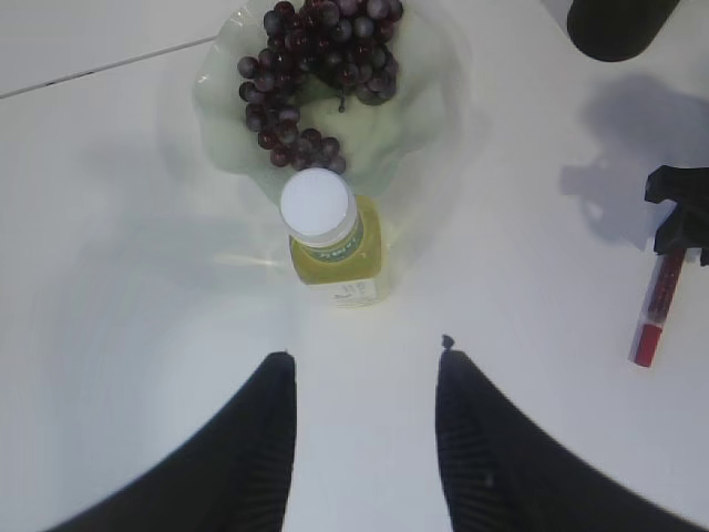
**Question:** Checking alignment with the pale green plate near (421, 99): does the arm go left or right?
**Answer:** Right, that's it.

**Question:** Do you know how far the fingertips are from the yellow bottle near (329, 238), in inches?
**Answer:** It's 7.0 inches.

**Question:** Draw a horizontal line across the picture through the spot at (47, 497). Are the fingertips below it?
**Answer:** No.

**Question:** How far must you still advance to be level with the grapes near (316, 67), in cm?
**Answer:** 39.6 centimetres in the pointing direction.

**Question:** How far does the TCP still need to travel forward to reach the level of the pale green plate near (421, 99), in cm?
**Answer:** That'd be 39.1 centimetres.

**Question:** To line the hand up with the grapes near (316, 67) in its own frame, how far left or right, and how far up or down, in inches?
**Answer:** The alignment correction needed for the grapes near (316, 67) in the end effector's frame is 1.5 inches to the left and 1.9 inches up.

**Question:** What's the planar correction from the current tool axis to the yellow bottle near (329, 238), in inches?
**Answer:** It's 0.7 inches to the left and 1.1 inches down in the gripper's frame.

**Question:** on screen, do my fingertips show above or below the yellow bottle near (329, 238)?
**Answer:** In the image, the fingertips are below the yellow bottle near (329, 238).

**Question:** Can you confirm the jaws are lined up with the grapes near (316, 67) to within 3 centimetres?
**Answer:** No.

